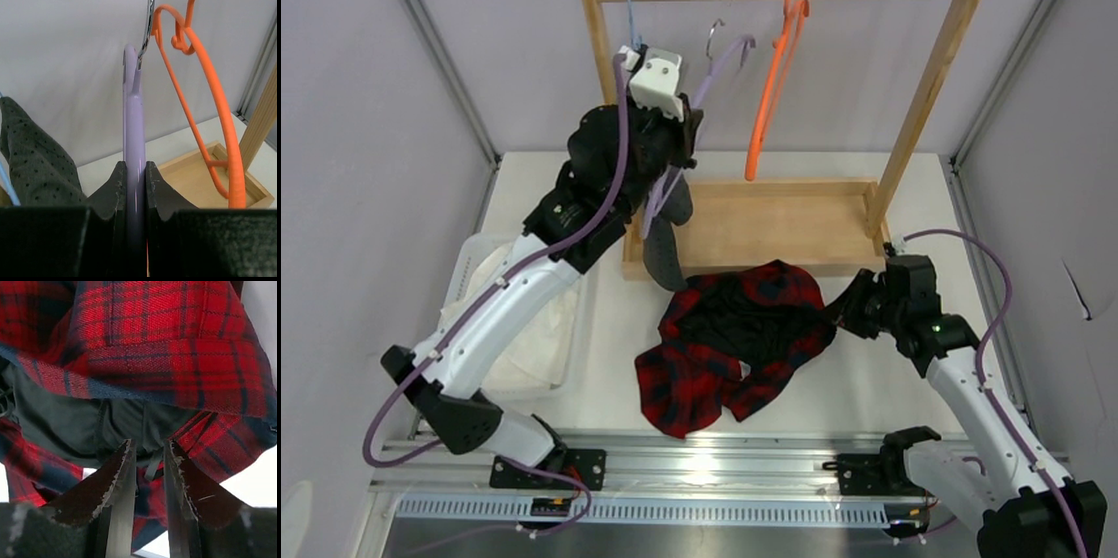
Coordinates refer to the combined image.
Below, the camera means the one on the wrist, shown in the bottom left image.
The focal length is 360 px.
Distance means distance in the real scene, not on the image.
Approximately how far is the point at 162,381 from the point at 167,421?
0.071 meters

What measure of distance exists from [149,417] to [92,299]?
0.094 meters

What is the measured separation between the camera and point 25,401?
1.033 feet

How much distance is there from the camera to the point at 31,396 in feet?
1.014

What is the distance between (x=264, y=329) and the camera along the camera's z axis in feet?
0.805

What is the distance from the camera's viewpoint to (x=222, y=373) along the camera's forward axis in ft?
0.519

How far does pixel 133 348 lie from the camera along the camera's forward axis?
168 mm

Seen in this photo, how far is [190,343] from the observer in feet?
0.526

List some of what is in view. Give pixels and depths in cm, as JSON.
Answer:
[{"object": "skirt", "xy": [155, 310], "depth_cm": 16.5}]

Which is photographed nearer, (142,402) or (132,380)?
(132,380)

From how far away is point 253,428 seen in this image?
0.650 ft

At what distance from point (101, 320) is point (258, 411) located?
84 mm

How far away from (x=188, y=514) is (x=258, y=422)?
124 mm

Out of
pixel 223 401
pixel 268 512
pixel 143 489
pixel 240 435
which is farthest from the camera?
pixel 143 489

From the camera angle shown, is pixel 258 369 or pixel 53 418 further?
pixel 53 418

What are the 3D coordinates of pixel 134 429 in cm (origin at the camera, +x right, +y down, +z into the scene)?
(-0.4, 0.6, 26.7)

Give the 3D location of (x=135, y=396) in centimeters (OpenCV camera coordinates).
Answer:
(-0.2, -1.1, 15.9)

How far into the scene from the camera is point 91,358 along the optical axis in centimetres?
17.6
